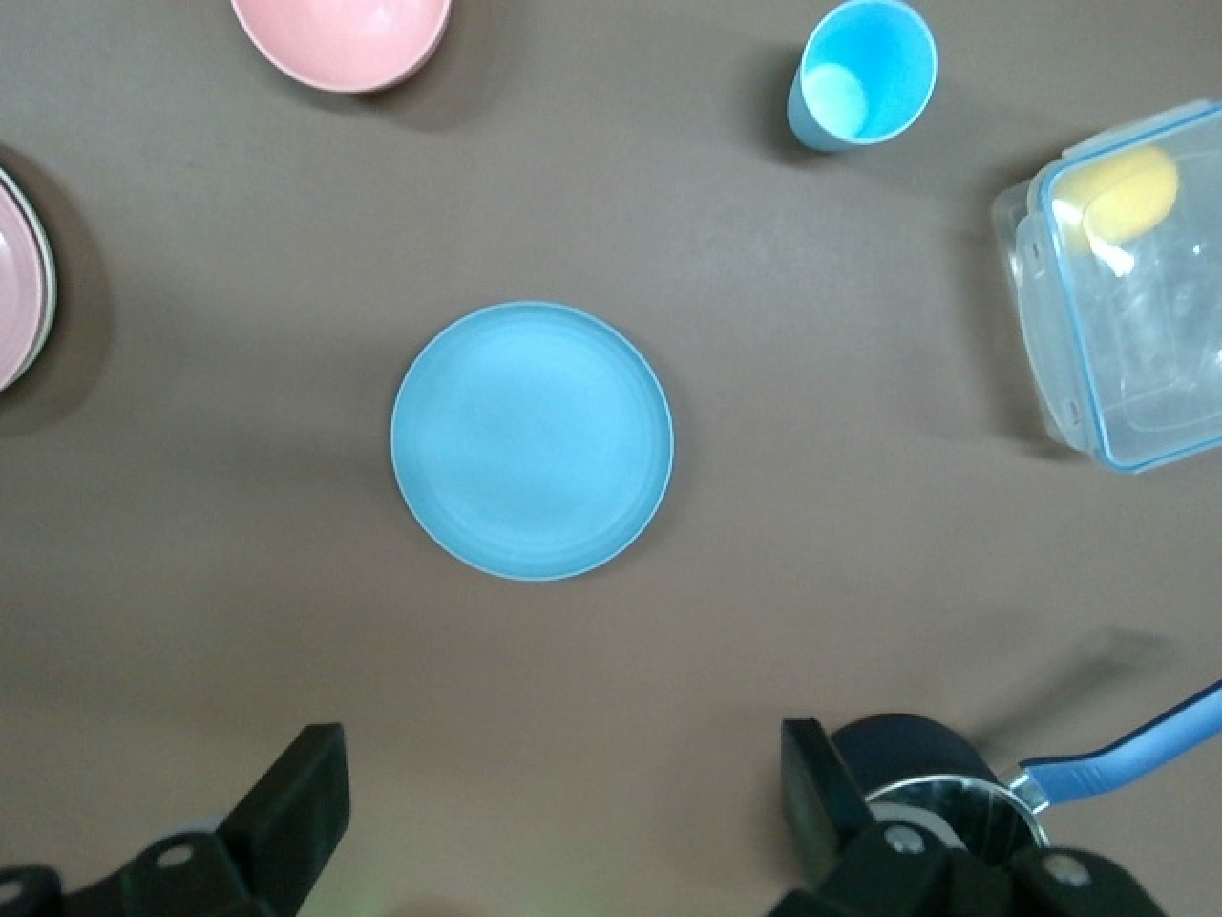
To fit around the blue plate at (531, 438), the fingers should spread 0.202 meters.
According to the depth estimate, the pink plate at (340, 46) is 0.479 meters from the camera.
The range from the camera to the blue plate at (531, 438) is 0.540 meters.
